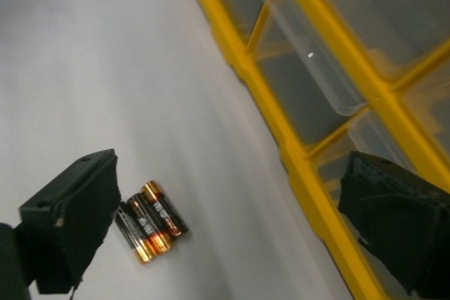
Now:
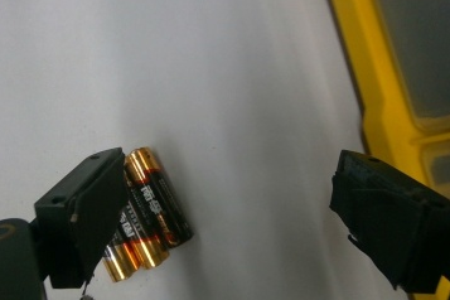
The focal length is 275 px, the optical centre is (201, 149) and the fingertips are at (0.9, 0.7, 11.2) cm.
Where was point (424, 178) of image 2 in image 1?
[316, 179]
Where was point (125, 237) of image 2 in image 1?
[146, 234]
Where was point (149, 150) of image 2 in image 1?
[155, 182]
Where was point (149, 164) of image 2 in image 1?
[156, 189]
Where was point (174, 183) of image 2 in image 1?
[172, 199]
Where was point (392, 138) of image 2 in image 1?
[293, 158]
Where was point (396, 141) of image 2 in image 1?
[296, 160]
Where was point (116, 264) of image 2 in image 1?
[142, 251]
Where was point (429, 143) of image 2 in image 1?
[312, 158]
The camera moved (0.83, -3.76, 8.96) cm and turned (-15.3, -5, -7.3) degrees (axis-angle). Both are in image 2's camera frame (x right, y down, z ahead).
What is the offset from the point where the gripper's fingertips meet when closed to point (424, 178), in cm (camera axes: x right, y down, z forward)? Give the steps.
Same point in image 1: (316, 179)
Lens distortion: small
With the camera's turn undone = (316, 179) rotated by (15.3, 5, 7.3) degrees = (345, 122)
Shift in x = 345 − 424 = -79 px
Pixels from centre = 345 − 201 = 144 px
Depth = (focal length × move right − pixels from centre × move ahead) / shift = (275 × 0.83 − 144 × 8.96) / (-79) = (228.25 − 1290.24) / (-79) = -1061.99 / (-79) = 13.4 cm
Right of the camera = (x − centre x) × depth / focal length = (424 − 201) × 13.4 / 275 = 10.9 cm
Down from the camera = (y − centre y) × depth / focal length = (178 − 149) × 13.4 / 275 = 1.4 cm
Offset = (right, down, depth) − fingertips = (10.9, 1.4, 13.4) − (0.9, 0.7, 11.2) = (10.0, 0.7, 2.2) cm
Would closing now pinch that exact spot? no
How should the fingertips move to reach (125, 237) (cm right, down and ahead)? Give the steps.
Same point in image 1: (146, 234)
Lens distortion: small
With the camera's turn undone = (146, 234) rotated by (15.3, 5, 7.3) degrees = (167, 152)
Shift in y = 152 − 237 = -85 px
Pixels from centre = 152 − 149 = 3 px
Depth = (focal length × move down − pixels from centre × move ahead) / shift = (275 × (-3.76) − 3 × 8.96) / (-85) = (-1034 − 26.88) / (-85) = -1060.88 / (-85) = 12.5 cm
Right of the camera = (x − centre x) × depth / focal length = (125 − 201) × 12.5 / 275 = -3.5 cm
Down from the camera = (y − centre y) × depth / focal length = (237 − 149) × 12.5 / 275 = 4.0 cm
Offset = (right, down, depth) − fingertips = (-3.5, 4.0, 12.5) − (0.9, 0.7, 11.2) = (-4.4, 3.3, 1.3) cm
Would closing now pinch that exact spot? no
